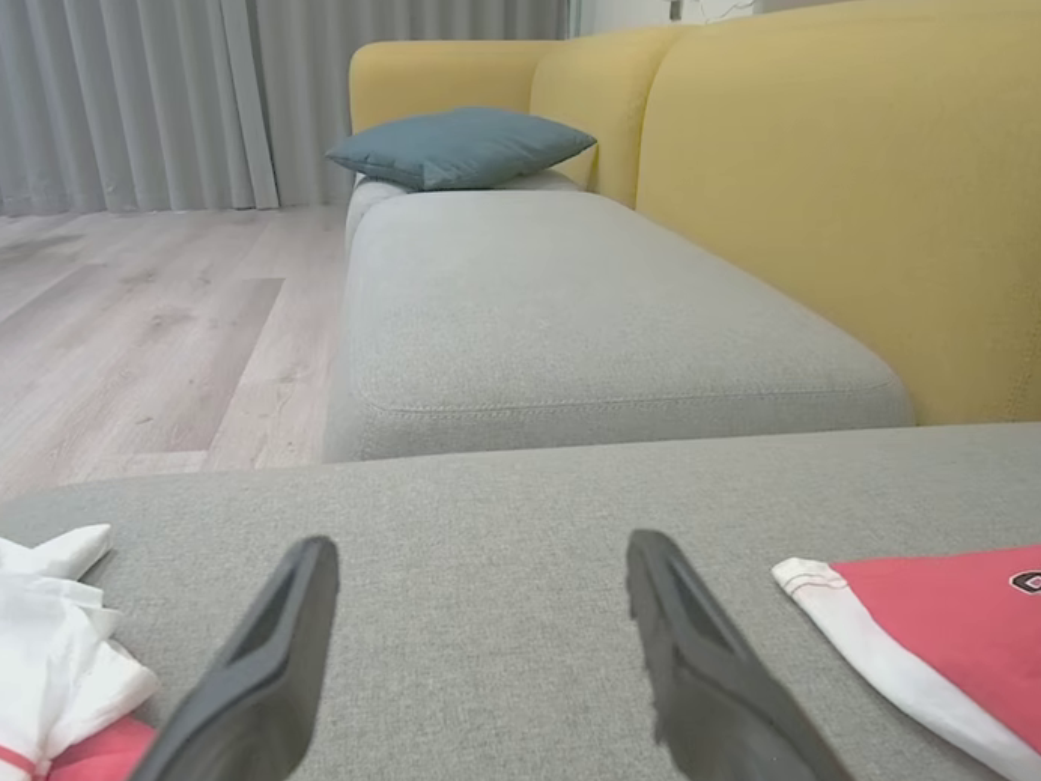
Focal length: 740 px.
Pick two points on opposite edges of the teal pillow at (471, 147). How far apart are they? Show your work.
Actual size ~ 65.1 cm
Edges: (328, 153), (593, 143)
Size in pixels = sqrt((593 - 328)**2 + (153 - 143)**2) = 265 px
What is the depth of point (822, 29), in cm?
94.8
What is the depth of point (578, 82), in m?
1.964
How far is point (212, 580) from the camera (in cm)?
35.9
